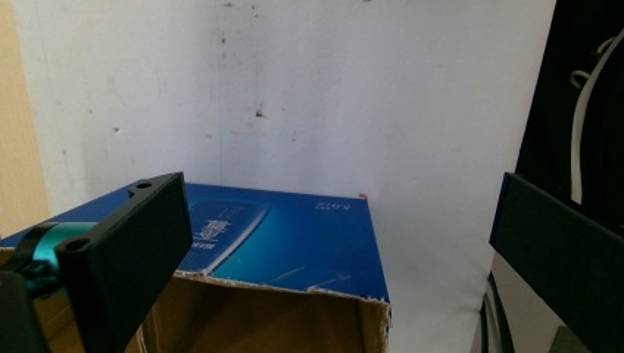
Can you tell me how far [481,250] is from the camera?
341 millimetres

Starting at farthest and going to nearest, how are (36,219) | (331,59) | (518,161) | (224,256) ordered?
(36,219), (518,161), (331,59), (224,256)

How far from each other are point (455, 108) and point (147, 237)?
298mm

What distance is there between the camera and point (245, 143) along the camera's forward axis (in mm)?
326

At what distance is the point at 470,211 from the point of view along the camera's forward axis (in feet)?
1.08

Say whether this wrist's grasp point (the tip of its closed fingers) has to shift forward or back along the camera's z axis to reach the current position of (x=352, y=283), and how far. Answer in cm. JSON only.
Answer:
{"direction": "forward", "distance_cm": 7.5}

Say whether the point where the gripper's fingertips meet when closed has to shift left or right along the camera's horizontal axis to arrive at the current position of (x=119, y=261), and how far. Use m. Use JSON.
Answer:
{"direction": "left", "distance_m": 0.050}

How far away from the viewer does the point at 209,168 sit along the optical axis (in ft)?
1.10

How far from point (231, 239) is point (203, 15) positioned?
210 millimetres

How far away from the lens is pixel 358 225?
0.882 ft

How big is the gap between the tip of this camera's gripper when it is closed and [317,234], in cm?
13.8

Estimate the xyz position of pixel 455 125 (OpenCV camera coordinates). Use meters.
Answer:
(0.138, -0.049, 0.308)

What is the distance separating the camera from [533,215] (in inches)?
3.26

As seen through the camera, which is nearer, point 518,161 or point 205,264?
point 205,264

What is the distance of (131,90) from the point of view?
1.047 feet

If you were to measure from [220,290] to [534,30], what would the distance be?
37.9 cm

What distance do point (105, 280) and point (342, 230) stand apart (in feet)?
0.68

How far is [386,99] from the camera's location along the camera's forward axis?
1.001ft

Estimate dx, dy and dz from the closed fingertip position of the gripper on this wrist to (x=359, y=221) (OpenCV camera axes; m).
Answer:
(0.032, 0.031, 0.164)

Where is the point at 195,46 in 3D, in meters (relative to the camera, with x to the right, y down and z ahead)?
(-0.112, -0.124, 0.303)

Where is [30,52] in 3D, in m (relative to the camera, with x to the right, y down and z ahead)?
(-0.281, -0.124, 0.316)

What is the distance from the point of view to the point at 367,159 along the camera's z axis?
1.059 ft

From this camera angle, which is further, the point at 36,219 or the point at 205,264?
the point at 36,219

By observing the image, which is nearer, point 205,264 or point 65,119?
point 205,264

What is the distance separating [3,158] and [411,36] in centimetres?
44.7

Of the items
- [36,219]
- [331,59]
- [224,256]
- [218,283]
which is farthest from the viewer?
[36,219]

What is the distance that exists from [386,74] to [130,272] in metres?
0.28
